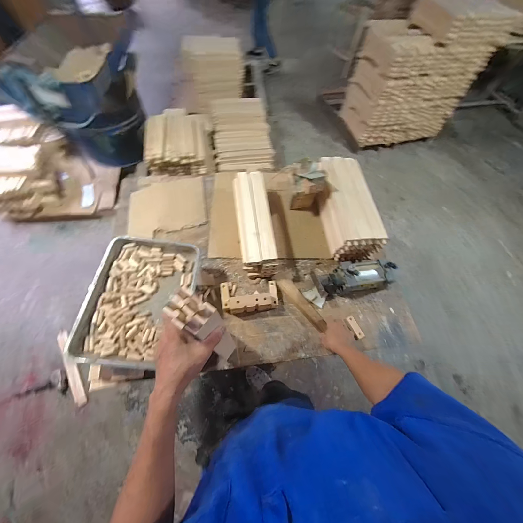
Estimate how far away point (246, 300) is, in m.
0.80
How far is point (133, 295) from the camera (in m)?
0.67
